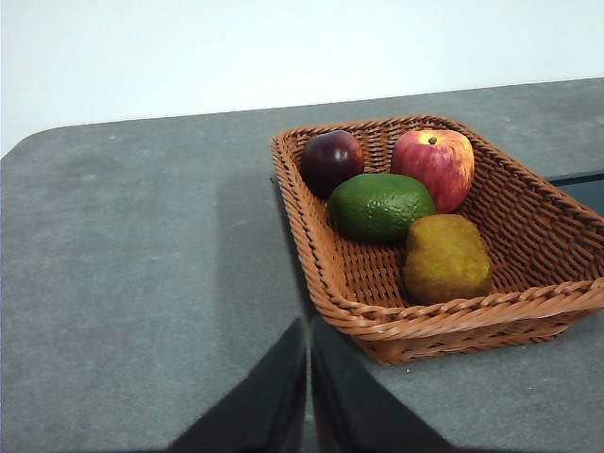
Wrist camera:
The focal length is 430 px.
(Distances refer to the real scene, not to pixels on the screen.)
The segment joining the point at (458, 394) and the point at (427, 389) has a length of 17 millimetres.
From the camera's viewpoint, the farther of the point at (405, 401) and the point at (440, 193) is the point at (440, 193).
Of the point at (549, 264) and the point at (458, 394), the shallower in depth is the point at (458, 394).
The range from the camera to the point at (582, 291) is 220 millimetres.
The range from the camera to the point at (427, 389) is 245 millimetres.
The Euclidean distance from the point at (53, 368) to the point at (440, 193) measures 303 millimetres.
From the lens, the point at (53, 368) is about 266 millimetres away.
